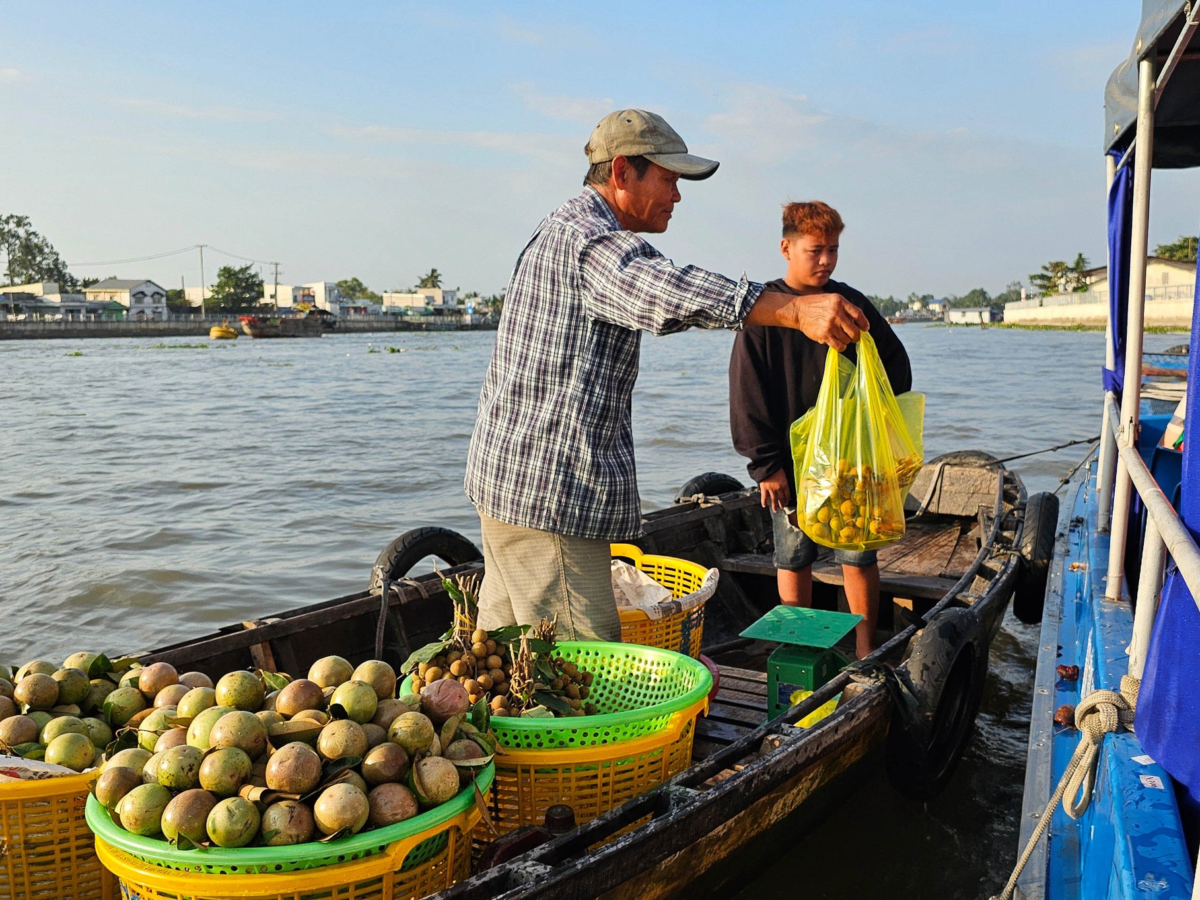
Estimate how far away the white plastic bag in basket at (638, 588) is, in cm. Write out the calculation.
Opposite edges: (613, 593), (672, 593)
True span ≈ 24.8 cm
Span in pixels = 672 − 613 = 59 px
Focal length ≈ 1000 px
Depth = focal length × true span ÷ span in pixels = 1000 × 24.8 ÷ 59 = 420.3 cm
